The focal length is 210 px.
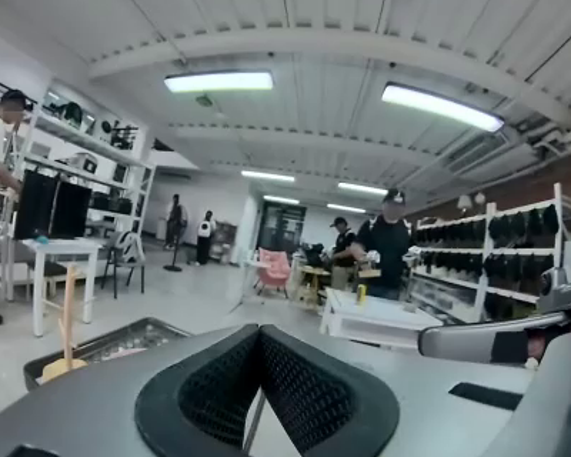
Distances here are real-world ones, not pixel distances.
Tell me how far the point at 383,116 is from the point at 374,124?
24.4 cm

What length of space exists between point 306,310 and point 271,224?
2.829 m

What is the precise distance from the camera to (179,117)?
321.6cm

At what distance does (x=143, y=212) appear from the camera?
9.646 feet

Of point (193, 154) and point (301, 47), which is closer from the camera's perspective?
point (301, 47)

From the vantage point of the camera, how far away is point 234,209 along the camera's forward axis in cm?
545.4

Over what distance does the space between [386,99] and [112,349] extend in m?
2.400

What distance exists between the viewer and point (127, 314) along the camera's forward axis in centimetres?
184.2

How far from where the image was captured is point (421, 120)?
241.0cm

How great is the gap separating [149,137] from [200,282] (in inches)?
112.57

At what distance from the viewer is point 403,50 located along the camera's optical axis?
4.322 feet

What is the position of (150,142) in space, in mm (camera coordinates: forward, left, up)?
(3259, 2402, 1570)

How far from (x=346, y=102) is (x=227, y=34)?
155.0 centimetres

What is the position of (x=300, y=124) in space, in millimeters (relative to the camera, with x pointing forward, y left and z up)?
(3085, -253, 1561)

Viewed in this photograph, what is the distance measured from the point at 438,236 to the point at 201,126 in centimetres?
447.4

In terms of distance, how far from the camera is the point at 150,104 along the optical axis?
2.779 meters

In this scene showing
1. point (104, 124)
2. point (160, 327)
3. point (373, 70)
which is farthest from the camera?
point (104, 124)

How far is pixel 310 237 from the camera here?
590.4 centimetres

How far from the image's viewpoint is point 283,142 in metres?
3.386

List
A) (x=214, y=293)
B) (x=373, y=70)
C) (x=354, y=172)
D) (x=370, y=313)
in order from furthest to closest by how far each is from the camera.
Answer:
(x=354, y=172), (x=214, y=293), (x=373, y=70), (x=370, y=313)

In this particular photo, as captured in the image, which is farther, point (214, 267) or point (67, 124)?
point (214, 267)

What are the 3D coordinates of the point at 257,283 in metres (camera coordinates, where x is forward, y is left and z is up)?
(4.672, 0.597, -1.220)

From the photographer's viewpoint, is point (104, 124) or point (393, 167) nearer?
point (104, 124)
